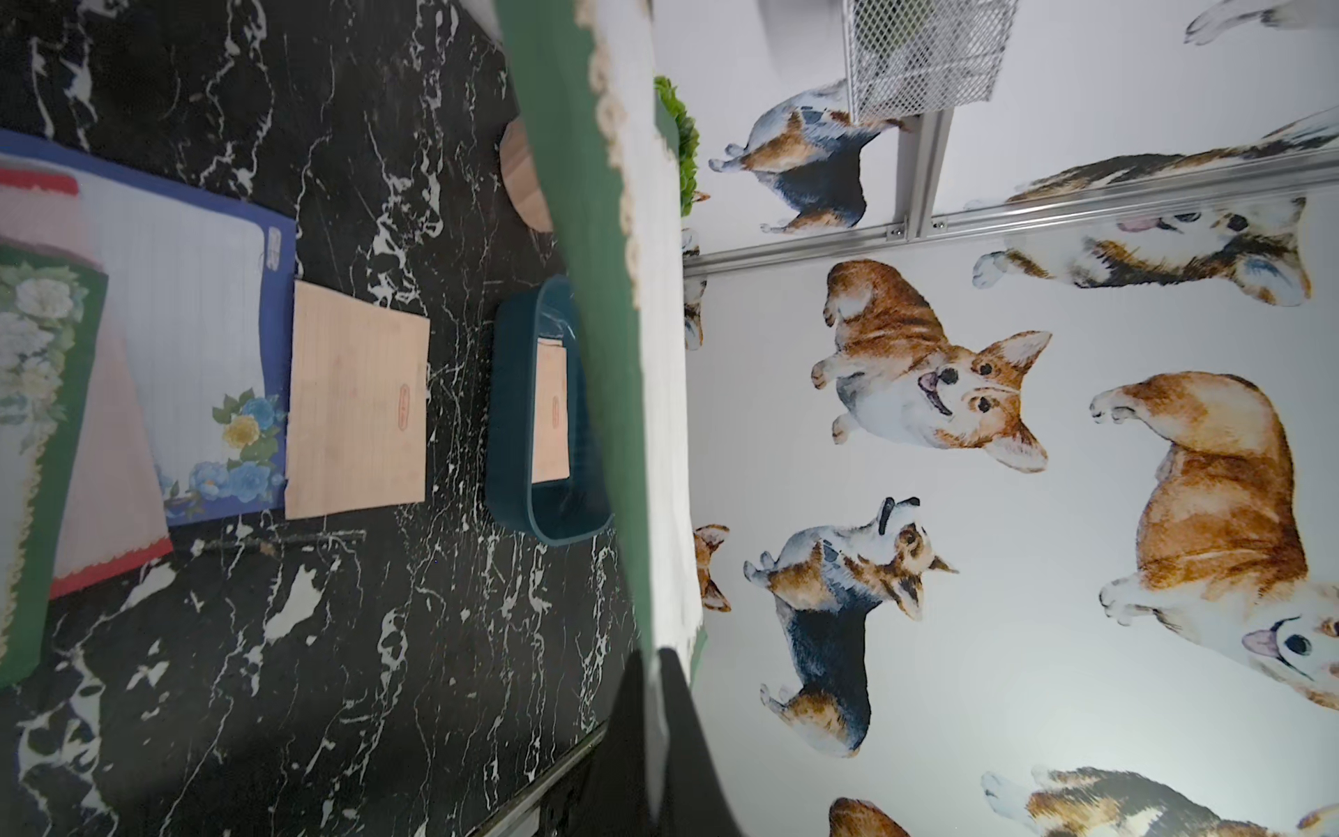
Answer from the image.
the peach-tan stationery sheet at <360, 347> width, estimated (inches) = 4
